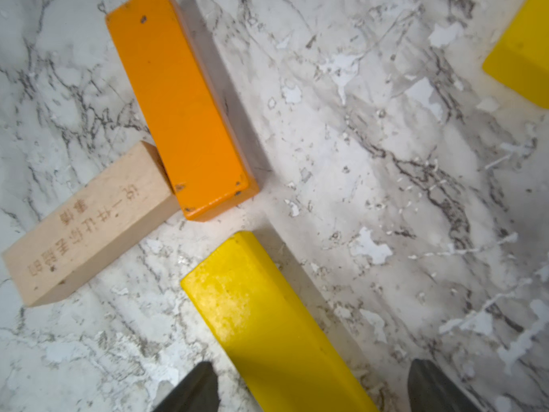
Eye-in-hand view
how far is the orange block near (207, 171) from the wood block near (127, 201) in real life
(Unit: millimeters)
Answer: approximately 34 millimeters
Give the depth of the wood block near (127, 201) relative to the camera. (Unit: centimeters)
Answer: approximately 10.4 centimeters
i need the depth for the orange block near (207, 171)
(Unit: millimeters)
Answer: approximately 101 millimeters
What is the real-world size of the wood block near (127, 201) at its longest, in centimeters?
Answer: approximately 7.4 centimeters
